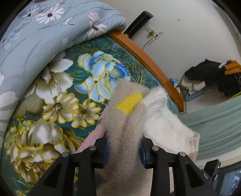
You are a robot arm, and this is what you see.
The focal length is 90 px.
**Find the depth of the teal floral blanket at (60,93).
a. 133 mm
b. 195 mm**
b.

**Find the depth of pixel (192,78).
a. 311 mm
b. 1152 mm
c. 599 mm**
b.

**Find the depth of pixel (112,73).
a. 142 mm
b. 30 mm
c. 66 mm
d. 307 mm**
d.

**Find the depth of pixel (187,60).
a. 1086 mm
b. 2951 mm
c. 1790 mm**
a.

**Find the depth of pixel (120,97).
a. 968 mm
b. 244 mm
c. 486 mm
d. 123 mm**
d.

**Find the depth of pixel (97,146).
a. 51 mm
b. 83 mm**
b.

**Judging from the image, how far is pixel (97,146) from the teal floral blanket at (60,93)?
a. 93 mm
b. 46 mm
c. 23 mm
d. 185 mm**
d.

